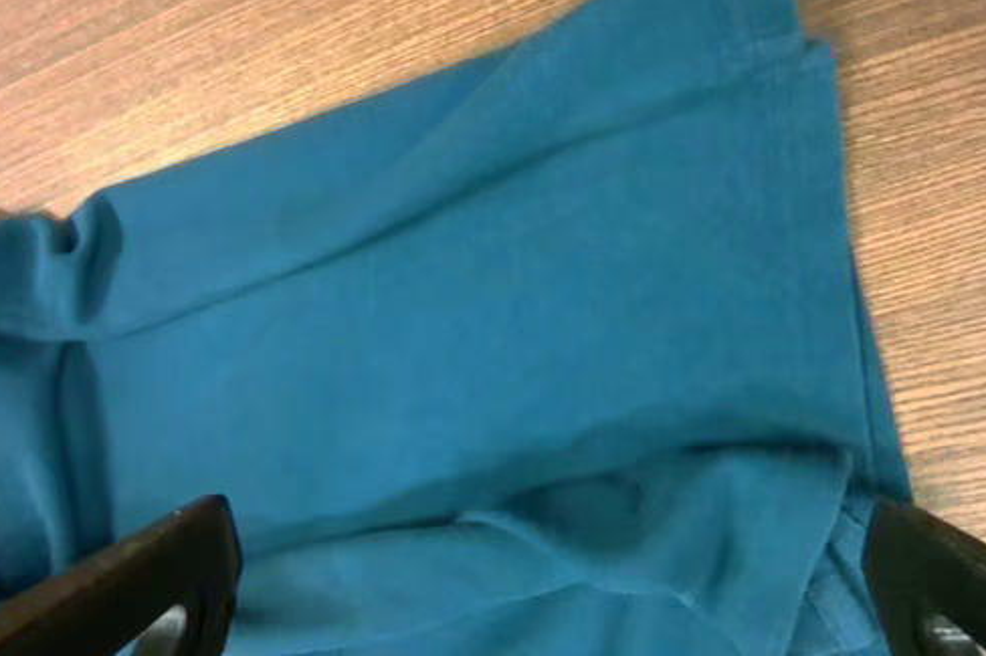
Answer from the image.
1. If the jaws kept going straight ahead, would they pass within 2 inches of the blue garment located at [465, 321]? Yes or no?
No.
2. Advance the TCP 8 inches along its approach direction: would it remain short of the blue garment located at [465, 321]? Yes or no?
No.
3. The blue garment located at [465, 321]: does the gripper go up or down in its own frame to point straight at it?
Down.
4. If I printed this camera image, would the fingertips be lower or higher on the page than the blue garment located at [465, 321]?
Lower.
